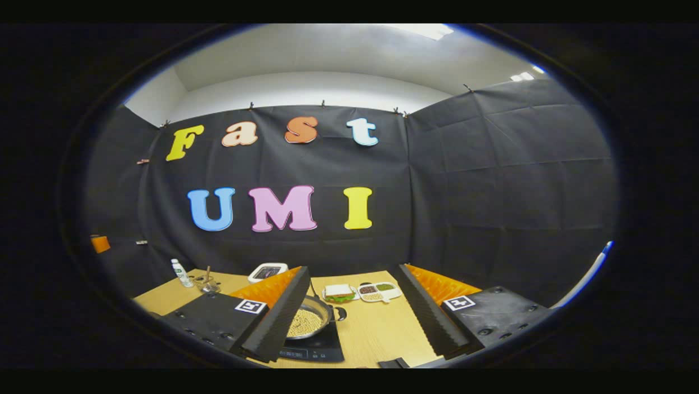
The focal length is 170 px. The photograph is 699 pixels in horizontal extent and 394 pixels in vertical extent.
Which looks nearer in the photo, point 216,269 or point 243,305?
point 243,305

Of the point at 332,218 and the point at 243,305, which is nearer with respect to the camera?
the point at 243,305

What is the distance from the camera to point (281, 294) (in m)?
0.085

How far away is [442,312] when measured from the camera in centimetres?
5.6

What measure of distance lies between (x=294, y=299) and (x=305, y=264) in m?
0.895

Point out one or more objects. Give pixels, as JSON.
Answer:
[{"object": "sandwich plate", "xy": [340, 292]}, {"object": "divided dish", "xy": [380, 290]}, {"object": "black induction cooktop", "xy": [319, 348]}, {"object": "steel pot", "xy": [310, 320]}]

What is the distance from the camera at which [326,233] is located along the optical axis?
92.4 cm

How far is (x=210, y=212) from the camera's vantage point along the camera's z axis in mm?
753

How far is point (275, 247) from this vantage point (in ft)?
2.817

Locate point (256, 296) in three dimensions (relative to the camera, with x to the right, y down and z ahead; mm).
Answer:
(-60, 70, 76)

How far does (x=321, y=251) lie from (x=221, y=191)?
0.735 m

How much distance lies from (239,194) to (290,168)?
1.145ft

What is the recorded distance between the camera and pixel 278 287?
95mm

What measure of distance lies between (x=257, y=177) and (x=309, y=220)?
421 mm

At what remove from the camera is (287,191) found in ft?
2.939

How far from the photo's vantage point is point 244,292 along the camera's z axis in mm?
76

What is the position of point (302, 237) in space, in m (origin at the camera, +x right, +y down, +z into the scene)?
(-0.262, 0.251, 0.899)

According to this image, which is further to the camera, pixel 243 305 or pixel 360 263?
pixel 360 263
